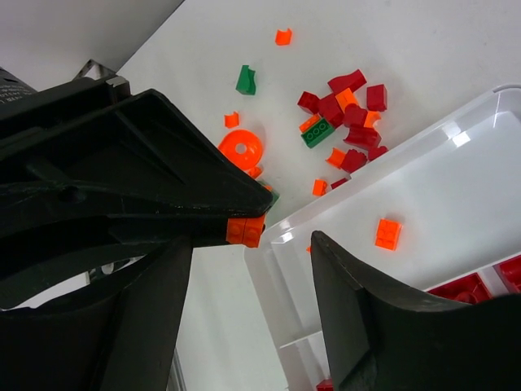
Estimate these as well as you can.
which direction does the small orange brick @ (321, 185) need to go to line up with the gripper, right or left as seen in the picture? Left.
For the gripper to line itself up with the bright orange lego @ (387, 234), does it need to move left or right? Right.
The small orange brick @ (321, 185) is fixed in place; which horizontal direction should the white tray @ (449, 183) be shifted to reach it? Left.
